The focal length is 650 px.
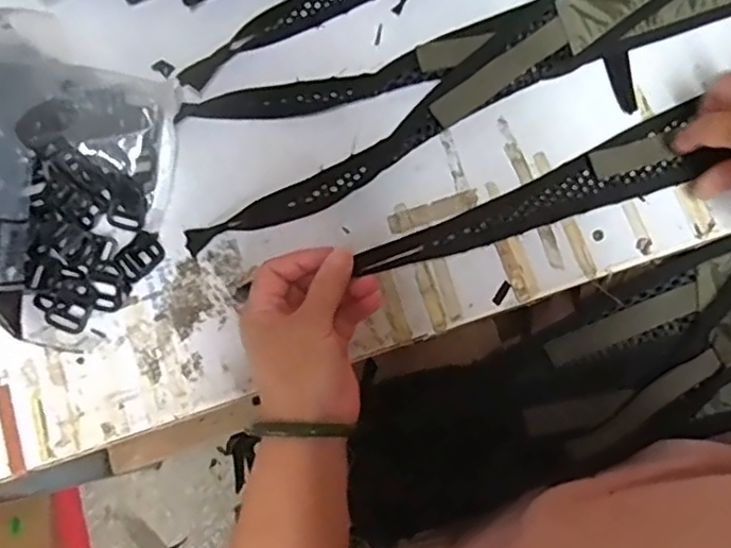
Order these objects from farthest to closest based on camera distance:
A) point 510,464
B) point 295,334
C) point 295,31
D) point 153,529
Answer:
point 153,529 → point 295,31 → point 510,464 → point 295,334

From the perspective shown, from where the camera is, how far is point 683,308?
47.1 centimetres

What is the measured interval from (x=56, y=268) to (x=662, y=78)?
0.469m

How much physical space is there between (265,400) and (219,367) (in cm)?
9.2

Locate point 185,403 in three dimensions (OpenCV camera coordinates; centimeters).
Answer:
(-12.4, 9.0, 47.0)

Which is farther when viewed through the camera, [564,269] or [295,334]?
[564,269]

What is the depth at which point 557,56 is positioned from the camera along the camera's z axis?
0.479 m

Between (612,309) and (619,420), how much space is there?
88mm

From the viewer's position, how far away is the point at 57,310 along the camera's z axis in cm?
48.1

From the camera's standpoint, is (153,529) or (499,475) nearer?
(499,475)

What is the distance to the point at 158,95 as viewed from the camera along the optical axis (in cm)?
46.8

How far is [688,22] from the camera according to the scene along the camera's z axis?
0.473 m

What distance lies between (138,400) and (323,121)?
0.240m

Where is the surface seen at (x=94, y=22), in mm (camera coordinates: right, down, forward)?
(-206, -194, 526)

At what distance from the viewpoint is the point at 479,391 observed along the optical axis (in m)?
0.475

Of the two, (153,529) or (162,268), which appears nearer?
(162,268)

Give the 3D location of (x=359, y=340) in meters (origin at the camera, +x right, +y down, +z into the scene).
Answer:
(-0.003, 0.047, 0.464)

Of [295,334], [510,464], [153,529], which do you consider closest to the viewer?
[295,334]

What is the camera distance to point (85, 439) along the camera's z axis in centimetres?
47.1

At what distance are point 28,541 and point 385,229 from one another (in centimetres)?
89.1

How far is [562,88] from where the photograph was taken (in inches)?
19.31

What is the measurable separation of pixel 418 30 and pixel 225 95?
0.157 m

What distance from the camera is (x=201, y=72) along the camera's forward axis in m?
0.504
